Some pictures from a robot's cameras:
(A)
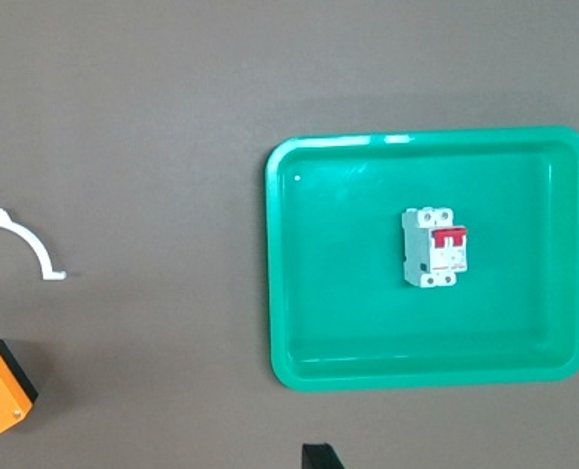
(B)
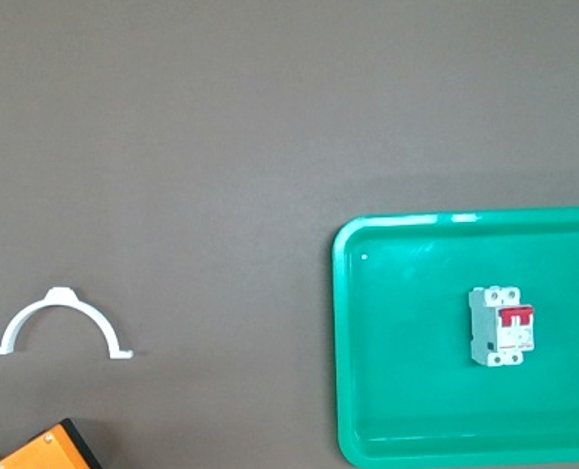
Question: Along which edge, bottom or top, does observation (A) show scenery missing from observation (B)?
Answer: Bottom

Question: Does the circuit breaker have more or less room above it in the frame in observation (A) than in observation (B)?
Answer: Less

